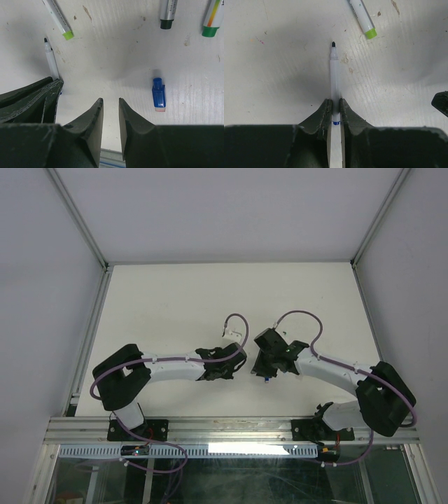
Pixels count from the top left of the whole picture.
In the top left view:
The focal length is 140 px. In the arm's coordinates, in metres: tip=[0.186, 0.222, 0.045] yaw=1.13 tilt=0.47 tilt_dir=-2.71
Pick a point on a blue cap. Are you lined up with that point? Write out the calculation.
Blue cap: at (158, 95)
Going straight down, the gripper lands at: (119, 87)
Offset right in the picture ≈ 0.047 m
Offset up in the picture ≈ 0.009 m (measured in the arm's xy plane; from this camera angle, the point appears below the landing spot)
Picture right, in the arm's axes = (cos(yaw), sin(yaw)) = (cos(1.13), sin(1.13)) = (0.427, 0.904)
Picture up, in the arm's axes = (-sin(yaw), cos(yaw)) = (-0.904, 0.427)
Move = offset right × picture right + offset up × picture up = 0.047 × (0.427, 0.904) + 0.009 × (-0.904, 0.427) = (0.012, 0.046) m
New position = tip + move = (0.186, 0.222) + (0.012, 0.046) = (0.198, 0.268) m
Length of the move = √(0.012² + 0.046²) = 0.048 m
Lined up (within 0.02 m)? 0.048 ≥ 0.02, so no
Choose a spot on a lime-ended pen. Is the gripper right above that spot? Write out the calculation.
Lime-ended pen: at (57, 17)
Going straight down, the gripper lands at: (119, 87)
Offset right in the picture ≈ -0.067 m
Offset up in the picture ≈ 0.078 m
Picture right, in the arm's axes = (cos(yaw), sin(yaw)) = (cos(1.13), sin(1.13)) = (0.427, 0.904)
Picture up, in the arm's axes = (-sin(yaw), cos(yaw)) = (-0.904, 0.427)
Move = offset right × picture right + offset up × picture up = -0.067 × (0.427, 0.904) + 0.078 × (-0.904, 0.427) = (-0.099, -0.027) m
New position = tip + move = (0.186, 0.222) + (-0.099, -0.027) = (0.087, 0.195) m
Length of the move = √((-0.099)² + (-0.027)²) = 0.103 m
Lined up (within 0.02 m)? 0.103 ≥ 0.02, so no
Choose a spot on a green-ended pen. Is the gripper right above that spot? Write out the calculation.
Green-ended pen: at (212, 21)
Going straight down, the gripper lands at: (119, 87)
Offset right in the picture ≈ 0.071 m
Offset up in the picture ≈ 0.082 m
Picture right, in the arm's axes = (cos(yaw), sin(yaw)) = (cos(1.13), sin(1.13)) = (0.427, 0.904)
Picture up, in the arm's axes = (-sin(yaw), cos(yaw)) = (-0.904, 0.427)
Move = offset right × picture right + offset up × picture up = 0.071 × (0.427, 0.904) + 0.082 × (-0.904, 0.427) = (-0.044, 0.099) m
New position = tip + move = (0.186, 0.222) + (-0.044, 0.099) = (0.142, 0.321) m
Length of the move = √((-0.044)² + 0.099²) = 0.108 m
Lined up (within 0.02 m)? 0.108 ≥ 0.02, so no
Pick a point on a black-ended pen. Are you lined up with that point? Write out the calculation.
Black-ended pen: at (167, 12)
Going straight down, the gripper lands at: (119, 87)
Offset right in the picture ≈ 0.039 m
Offset up in the picture ≈ 0.087 m
Picture right, in the arm's axes = (cos(yaw), sin(yaw)) = (cos(1.13), sin(1.13)) = (0.427, 0.904)
Picture up, in the arm's axes = (-sin(yaw), cos(yaw)) = (-0.904, 0.427)
Move = offset right × picture right + offset up × picture up = 0.039 × (0.427, 0.904) + 0.087 × (-0.904, 0.427) = (-0.062, 0.072) m
New position = tip + move = (0.186, 0.222) + (-0.062, 0.072) = (0.124, 0.294) m
Length of the move = √((-0.062)² + 0.072²) = 0.095 m
Lined up (within 0.02 m)? 0.095 ≥ 0.02, so no
